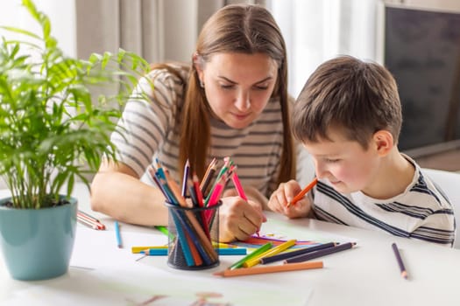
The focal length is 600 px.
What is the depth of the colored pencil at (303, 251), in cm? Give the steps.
Edge pixels: (260, 262), (337, 243)
Actual size across the line of sight ≈ 12.2 cm
Size in the image = √((337 − 260)² + (262 − 243)²) = 79 px
Depth = focal length × actual size / size in the image = 600 × 12.2 / 79 = 92.7 cm
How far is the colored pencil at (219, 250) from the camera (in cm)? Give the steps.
Edge pixels: (139, 252), (247, 252)
Actual size across the line of sight ≈ 16.6 cm
Size in the image = 247 − 139 = 108 px
Depth = focal length × actual size / size in the image = 600 × 16.6 / 108 = 92.2 cm
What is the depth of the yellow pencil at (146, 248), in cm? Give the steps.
Edge pixels: (130, 249), (167, 248)
Actual size across the line of sight ≈ 5.7 cm
Size in the image = √((167 − 130)² + (249 − 248)²) = 37 px
Depth = focal length × actual size / size in the image = 600 × 5.7 / 37 = 92.4 cm
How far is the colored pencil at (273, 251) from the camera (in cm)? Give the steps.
Edge pixels: (243, 267), (296, 240)
Actual size across the line of sight ≈ 9.1 cm
Size in the image = √((296 − 243)² + (267 − 240)²) = 59 px
Depth = focal length × actual size / size in the image = 600 × 9.1 / 59 = 92.5 cm
